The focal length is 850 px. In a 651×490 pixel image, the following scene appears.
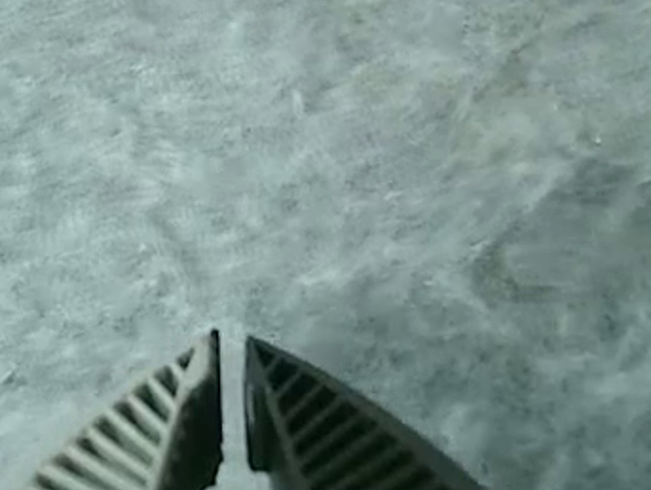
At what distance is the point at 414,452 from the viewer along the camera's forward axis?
0.334 feet

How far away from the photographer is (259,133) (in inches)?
6.76

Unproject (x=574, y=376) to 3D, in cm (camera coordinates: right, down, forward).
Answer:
(4.3, 2.3, 14.9)

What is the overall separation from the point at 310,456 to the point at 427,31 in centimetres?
10.1

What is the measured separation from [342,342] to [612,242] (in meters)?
0.05

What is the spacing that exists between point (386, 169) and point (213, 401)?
63 millimetres

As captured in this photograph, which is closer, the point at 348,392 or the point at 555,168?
the point at 348,392

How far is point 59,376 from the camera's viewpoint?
16.3cm

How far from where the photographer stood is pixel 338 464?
10.2cm

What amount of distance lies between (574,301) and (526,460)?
29 millimetres

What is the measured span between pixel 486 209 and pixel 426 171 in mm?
14

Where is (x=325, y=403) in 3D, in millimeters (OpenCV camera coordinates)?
(0, 21, 116)

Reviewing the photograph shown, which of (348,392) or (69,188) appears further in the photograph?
(69,188)

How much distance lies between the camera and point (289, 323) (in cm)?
16.0

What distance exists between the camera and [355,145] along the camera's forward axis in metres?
0.17

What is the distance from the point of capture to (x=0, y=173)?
0.18 metres

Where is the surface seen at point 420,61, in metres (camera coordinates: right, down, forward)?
(0.019, -0.037, 0.172)

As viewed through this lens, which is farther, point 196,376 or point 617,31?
point 617,31

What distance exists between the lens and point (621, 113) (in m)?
0.16

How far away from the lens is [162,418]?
111 millimetres
